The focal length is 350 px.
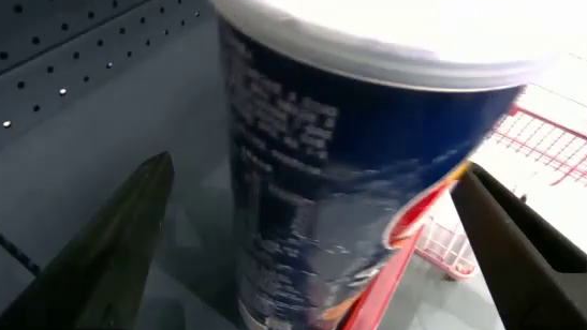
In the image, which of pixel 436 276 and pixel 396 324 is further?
pixel 436 276

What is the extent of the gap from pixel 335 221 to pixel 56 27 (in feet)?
1.018

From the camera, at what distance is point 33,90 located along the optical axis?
0.293 meters

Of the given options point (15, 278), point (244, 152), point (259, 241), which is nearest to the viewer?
point (244, 152)

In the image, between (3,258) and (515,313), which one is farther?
(3,258)

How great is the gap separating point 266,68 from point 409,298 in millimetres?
252

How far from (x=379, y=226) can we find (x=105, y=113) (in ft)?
1.036

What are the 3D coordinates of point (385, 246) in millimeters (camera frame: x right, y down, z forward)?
(27, 24, 102)

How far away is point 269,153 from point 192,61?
34.5 cm

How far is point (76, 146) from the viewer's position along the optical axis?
0.303 metres

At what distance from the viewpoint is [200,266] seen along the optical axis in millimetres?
243

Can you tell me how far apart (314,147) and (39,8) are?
1.002ft

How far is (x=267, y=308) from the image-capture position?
5.68 inches

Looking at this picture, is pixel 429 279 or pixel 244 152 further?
pixel 429 279

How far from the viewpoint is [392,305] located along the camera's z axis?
26.0 cm

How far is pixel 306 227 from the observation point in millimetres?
94

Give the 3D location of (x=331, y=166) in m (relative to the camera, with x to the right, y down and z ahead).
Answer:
(0.008, 0.001, 0.075)

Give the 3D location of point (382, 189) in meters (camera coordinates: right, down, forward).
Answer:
(0.020, 0.006, 0.079)

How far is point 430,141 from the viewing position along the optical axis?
2.68 inches

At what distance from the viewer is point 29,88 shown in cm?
29.1

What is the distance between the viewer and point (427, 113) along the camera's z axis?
6.2 centimetres

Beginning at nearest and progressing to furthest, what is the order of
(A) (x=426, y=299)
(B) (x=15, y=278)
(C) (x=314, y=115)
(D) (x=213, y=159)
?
(C) (x=314, y=115) < (B) (x=15, y=278) < (A) (x=426, y=299) < (D) (x=213, y=159)

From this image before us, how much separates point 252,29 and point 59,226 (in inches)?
10.42
